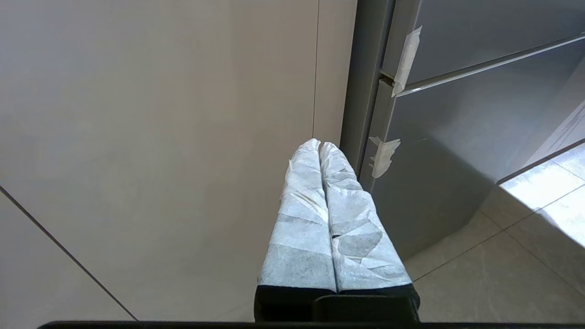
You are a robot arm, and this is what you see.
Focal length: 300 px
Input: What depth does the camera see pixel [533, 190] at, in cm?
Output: 135.9 centimetres or so.
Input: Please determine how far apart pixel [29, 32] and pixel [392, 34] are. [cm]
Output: Around 46.4 centimetres, point to point.
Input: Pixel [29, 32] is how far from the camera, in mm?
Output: That's 295 millimetres.
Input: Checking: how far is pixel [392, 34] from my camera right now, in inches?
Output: I'd estimate 18.6 inches.
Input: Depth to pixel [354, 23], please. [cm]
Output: Approximately 46.3 centimetres.
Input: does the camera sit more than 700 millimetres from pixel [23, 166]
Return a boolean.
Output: False
